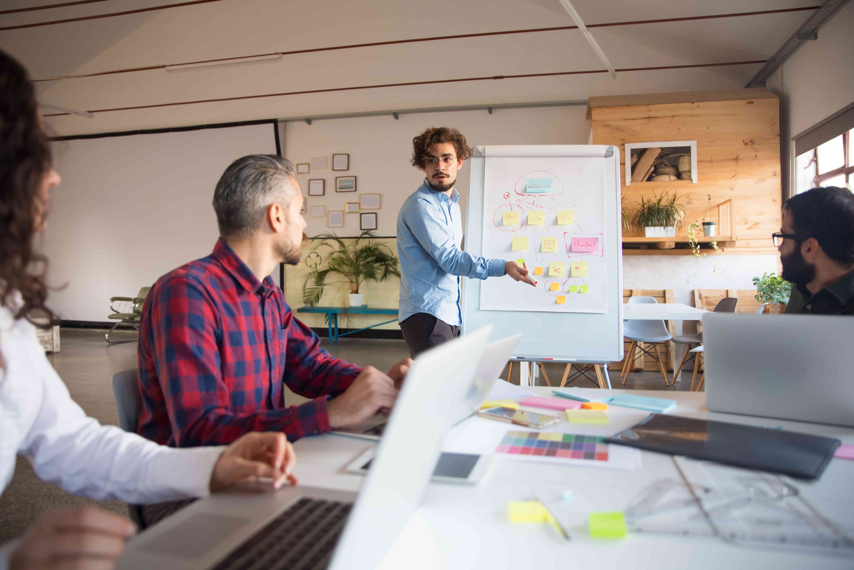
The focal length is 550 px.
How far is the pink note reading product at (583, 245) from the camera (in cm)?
288.5
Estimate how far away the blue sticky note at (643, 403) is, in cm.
138.8
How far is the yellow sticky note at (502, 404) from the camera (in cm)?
136.8
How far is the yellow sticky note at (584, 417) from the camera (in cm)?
122.9
